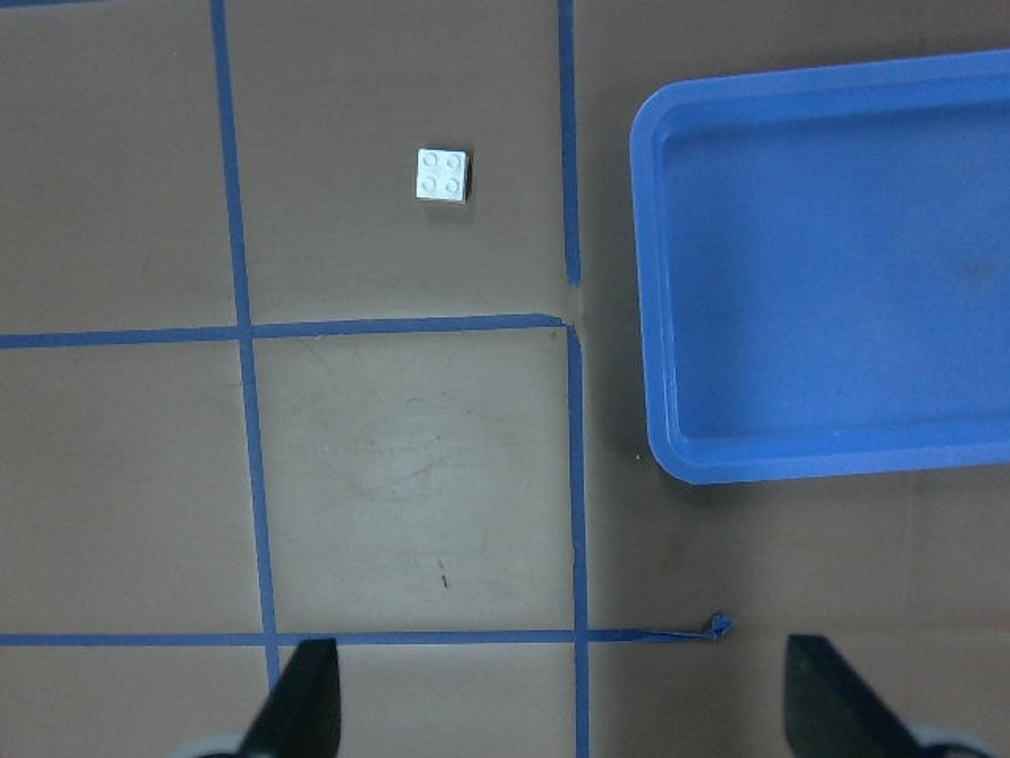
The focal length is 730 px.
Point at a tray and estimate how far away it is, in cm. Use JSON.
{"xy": [822, 209], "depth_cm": 50.2}
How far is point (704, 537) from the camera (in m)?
0.541
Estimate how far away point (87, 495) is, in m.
0.564
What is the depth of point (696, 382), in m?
0.524
